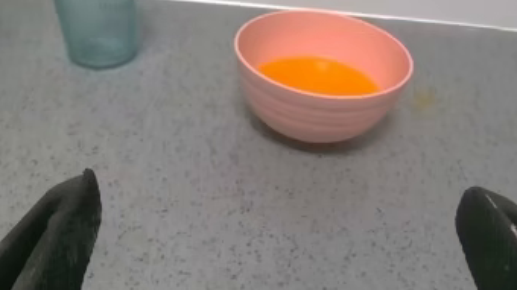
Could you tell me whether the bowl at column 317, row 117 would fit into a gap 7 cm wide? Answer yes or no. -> No.
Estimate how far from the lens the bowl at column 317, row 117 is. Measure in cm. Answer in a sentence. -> The bowl at column 317, row 117 has a depth from the camera of 37.7 cm.
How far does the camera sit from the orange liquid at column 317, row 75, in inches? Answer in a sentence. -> The orange liquid at column 317, row 75 is at a depth of 18.3 in.
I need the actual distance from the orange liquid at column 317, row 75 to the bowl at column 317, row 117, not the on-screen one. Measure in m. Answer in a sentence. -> The orange liquid at column 317, row 75 and the bowl at column 317, row 117 sit about 0.105 m from each other.
